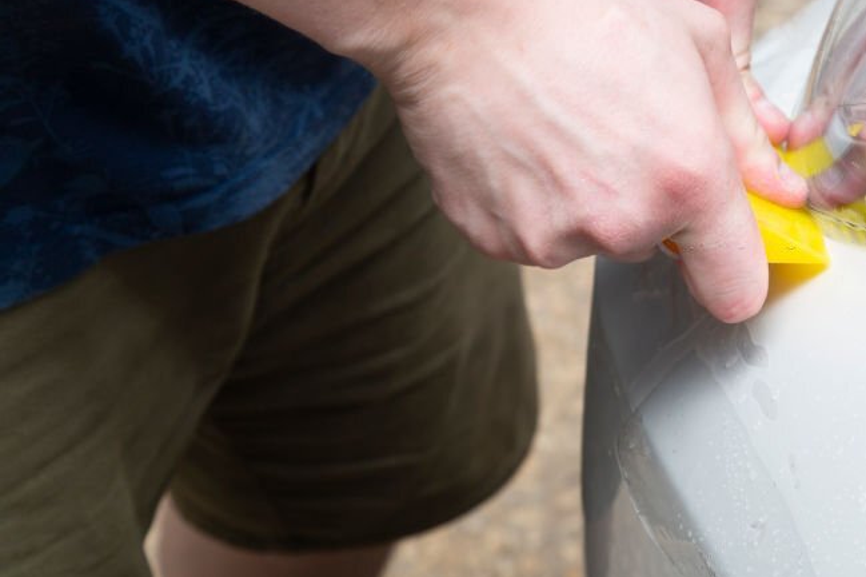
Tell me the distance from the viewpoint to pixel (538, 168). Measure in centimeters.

65.8

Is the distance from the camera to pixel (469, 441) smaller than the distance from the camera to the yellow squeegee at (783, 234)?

no

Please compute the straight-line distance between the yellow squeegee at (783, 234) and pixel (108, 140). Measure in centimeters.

22.2

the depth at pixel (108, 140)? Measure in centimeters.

71.7

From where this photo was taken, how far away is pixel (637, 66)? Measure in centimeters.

65.1

